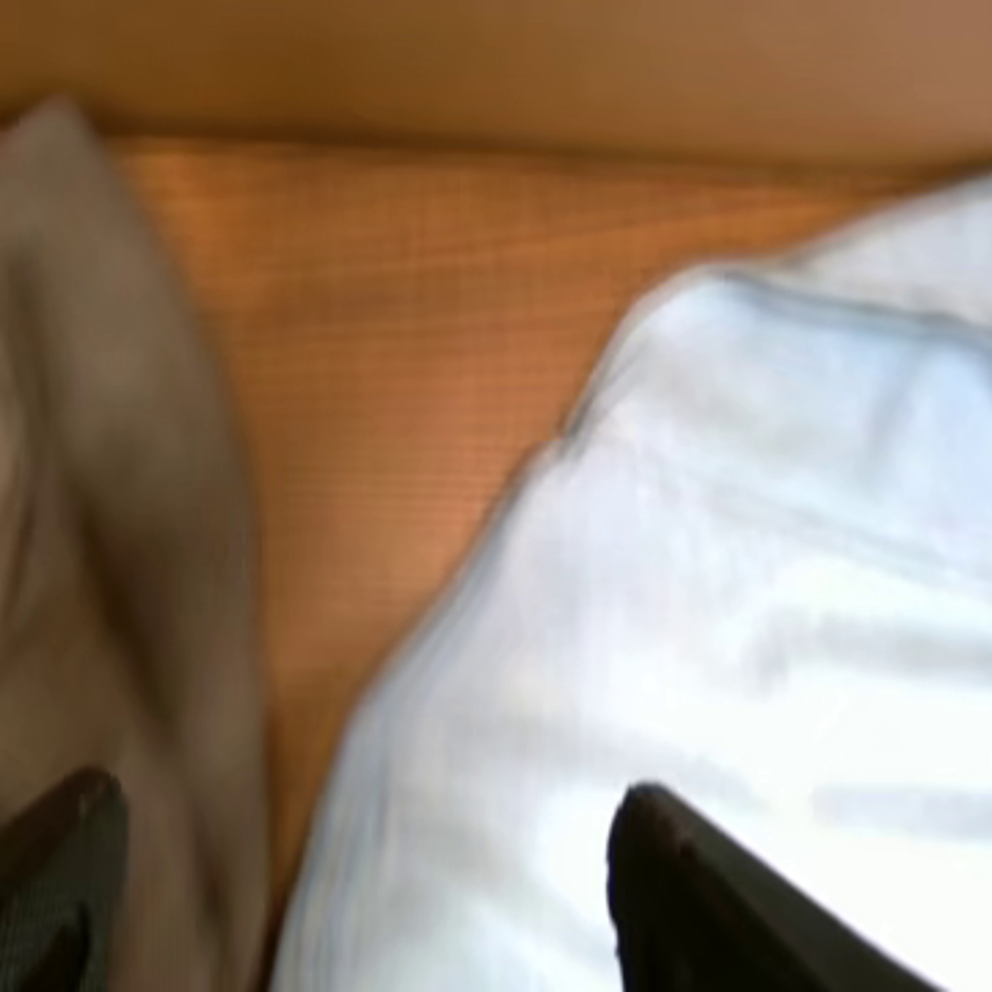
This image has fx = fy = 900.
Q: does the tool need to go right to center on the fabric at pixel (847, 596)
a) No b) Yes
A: b
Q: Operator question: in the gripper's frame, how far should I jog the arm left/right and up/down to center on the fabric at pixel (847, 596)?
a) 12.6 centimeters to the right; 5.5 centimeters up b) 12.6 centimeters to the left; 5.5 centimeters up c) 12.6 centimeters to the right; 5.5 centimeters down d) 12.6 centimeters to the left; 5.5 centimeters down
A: c
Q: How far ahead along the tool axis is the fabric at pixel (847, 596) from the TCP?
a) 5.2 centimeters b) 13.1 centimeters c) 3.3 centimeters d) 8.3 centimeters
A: b
